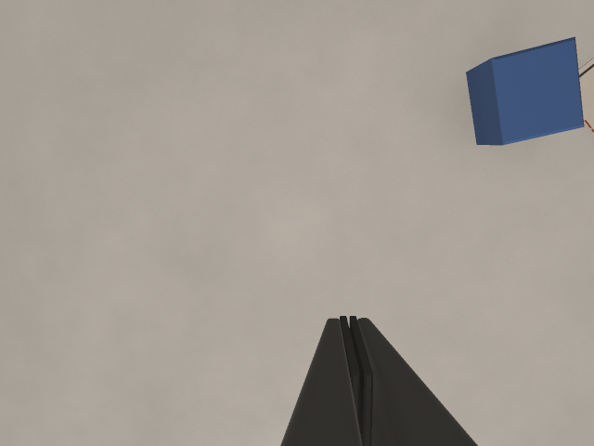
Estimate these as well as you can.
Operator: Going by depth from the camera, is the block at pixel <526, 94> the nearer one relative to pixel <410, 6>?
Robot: yes
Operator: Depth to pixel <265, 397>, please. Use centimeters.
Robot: Close to 23.1 centimeters.
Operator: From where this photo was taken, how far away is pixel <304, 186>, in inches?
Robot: Pixel <304, 186> sits about 8.0 inches away.
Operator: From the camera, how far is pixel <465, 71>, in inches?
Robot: The camera is 7.3 inches from pixel <465, 71>.
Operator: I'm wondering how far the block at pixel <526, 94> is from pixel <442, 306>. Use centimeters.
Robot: That's roughly 11.2 centimeters.
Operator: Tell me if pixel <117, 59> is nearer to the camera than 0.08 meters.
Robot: no
